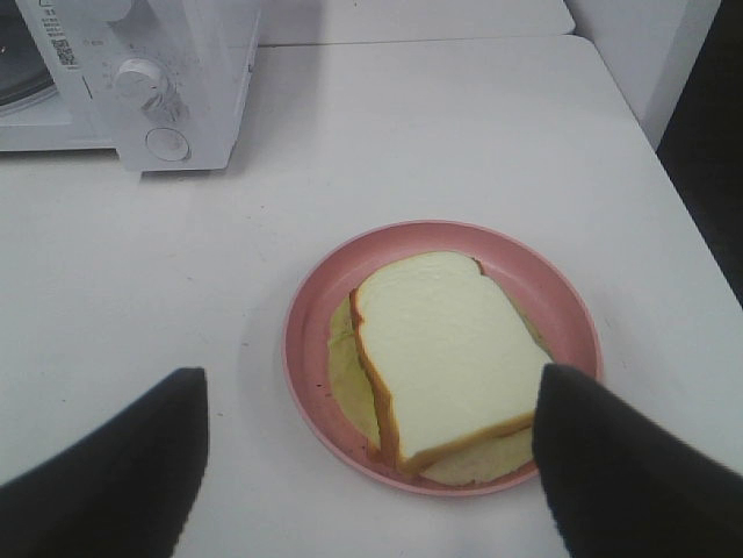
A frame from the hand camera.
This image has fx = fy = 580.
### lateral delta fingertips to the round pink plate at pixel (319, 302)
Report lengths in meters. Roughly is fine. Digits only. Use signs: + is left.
0.03

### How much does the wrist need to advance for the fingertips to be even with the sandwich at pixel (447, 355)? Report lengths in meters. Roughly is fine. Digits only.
0.21

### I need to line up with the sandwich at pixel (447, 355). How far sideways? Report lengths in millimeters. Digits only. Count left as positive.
-51

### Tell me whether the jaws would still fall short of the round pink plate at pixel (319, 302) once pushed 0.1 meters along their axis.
yes

